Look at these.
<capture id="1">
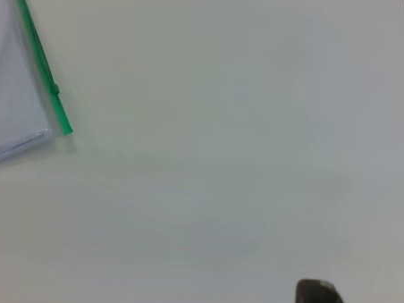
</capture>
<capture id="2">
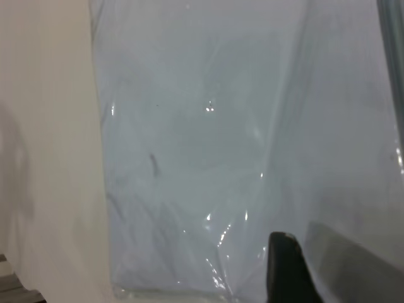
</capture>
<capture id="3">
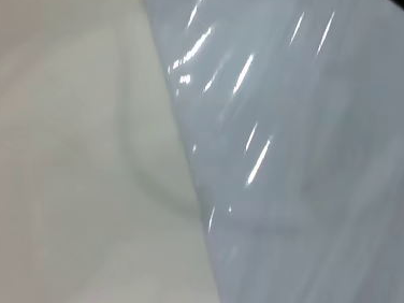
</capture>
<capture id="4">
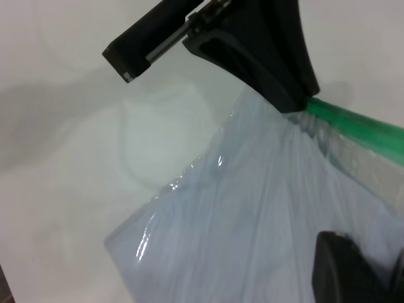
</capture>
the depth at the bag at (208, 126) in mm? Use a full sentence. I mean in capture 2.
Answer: The picture puts the bag at (208, 126) at a depth of 194 mm.
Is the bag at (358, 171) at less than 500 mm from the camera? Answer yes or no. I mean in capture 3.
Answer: Yes
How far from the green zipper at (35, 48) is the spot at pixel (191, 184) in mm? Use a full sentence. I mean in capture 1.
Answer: The straight-line distance between the spot at pixel (191, 184) and the green zipper at (35, 48) is 231 mm.
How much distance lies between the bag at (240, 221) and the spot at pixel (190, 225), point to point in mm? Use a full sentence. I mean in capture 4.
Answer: The bag at (240, 221) and the spot at pixel (190, 225) sit about 50 mm from each other.
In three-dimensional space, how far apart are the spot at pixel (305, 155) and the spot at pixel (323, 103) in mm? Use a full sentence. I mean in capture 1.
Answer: In the real scene, the spot at pixel (305, 155) and the spot at pixel (323, 103) are separated by 72 mm, point to point.
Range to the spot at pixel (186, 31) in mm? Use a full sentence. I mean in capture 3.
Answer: The distance between the lens and the spot at pixel (186, 31) is 363 mm.
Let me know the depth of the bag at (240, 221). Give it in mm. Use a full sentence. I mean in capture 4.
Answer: The bag at (240, 221) has a depth from the camera of 363 mm.
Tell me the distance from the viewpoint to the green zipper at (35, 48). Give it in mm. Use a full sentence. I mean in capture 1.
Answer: In camera coordinates, the green zipper at (35, 48) has a depth of 592 mm.
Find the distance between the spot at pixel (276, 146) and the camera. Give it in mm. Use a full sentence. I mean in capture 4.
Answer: In camera coordinates, the spot at pixel (276, 146) has a depth of 370 mm.
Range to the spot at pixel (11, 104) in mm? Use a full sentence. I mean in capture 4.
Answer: The picture puts the spot at pixel (11, 104) at a depth of 503 mm.
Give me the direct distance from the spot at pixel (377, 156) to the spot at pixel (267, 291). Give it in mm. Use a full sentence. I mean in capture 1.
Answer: distance from the spot at pixel (377, 156) to the spot at pixel (267, 291) is roughly 192 mm
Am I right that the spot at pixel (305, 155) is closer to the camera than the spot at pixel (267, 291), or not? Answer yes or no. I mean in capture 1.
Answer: No
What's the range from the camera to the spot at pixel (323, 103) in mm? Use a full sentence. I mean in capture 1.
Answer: Looking through the camera, the spot at pixel (323, 103) is about 600 mm away.
